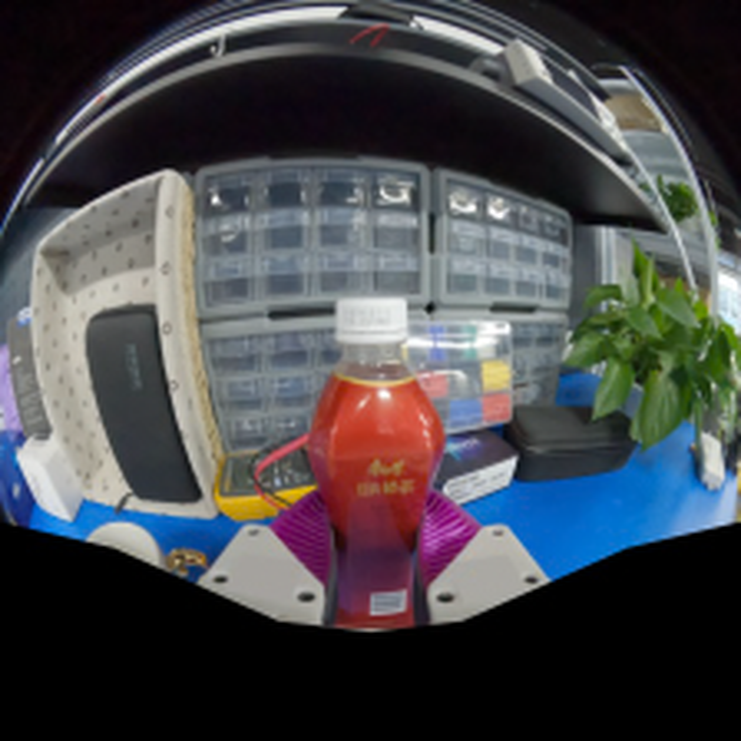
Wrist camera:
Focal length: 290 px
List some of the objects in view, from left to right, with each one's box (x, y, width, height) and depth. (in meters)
grey drawer organizer: [195, 159, 235, 162], 0.276 m
yellow multimeter: [215, 450, 103, 73], 0.270 m
clear plastic component box: [407, 321, 106, 112], 0.324 m
grey drawer organizer: [433, 169, 139, 142], 0.338 m
grey drawer organizer: [433, 311, 136, 96], 0.400 m
small black box: [433, 430, 83, 73], 0.283 m
black zipper case: [503, 407, 132, 76], 0.281 m

